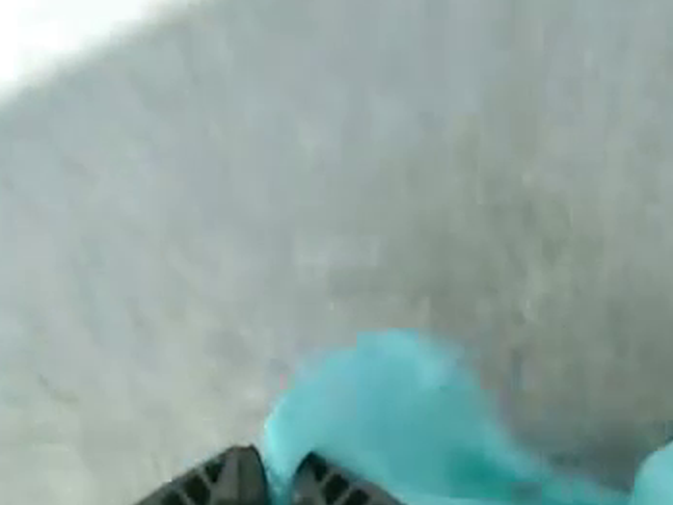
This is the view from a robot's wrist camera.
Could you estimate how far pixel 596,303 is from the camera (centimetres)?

37.0 cm

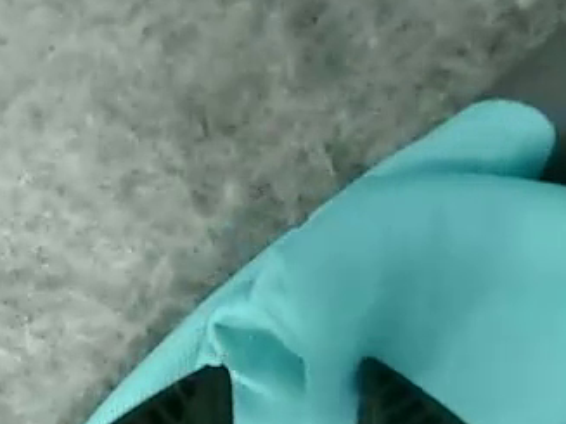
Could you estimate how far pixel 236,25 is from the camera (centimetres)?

12.7 cm

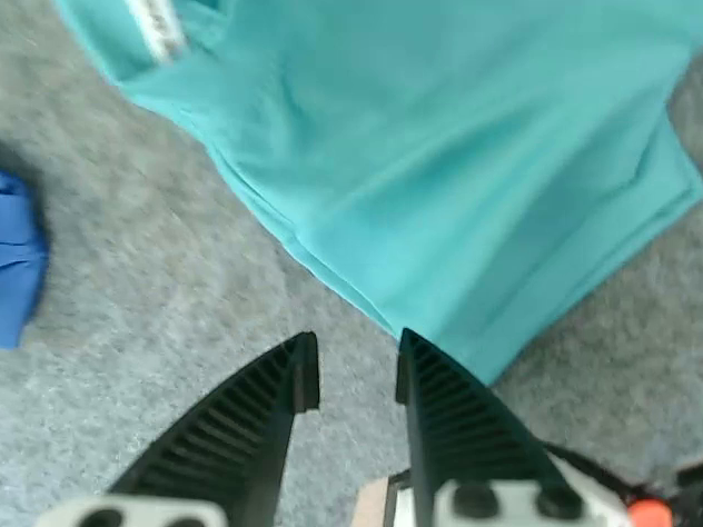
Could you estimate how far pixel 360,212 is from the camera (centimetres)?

17.8 cm

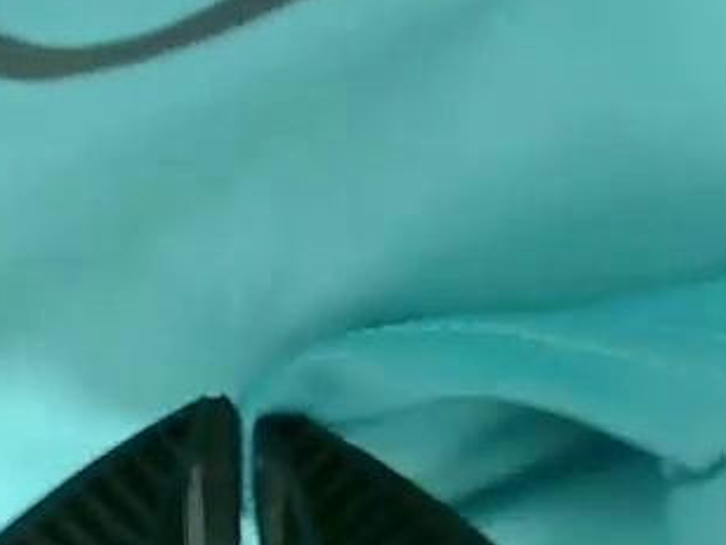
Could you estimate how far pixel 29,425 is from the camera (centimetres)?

12.2 cm

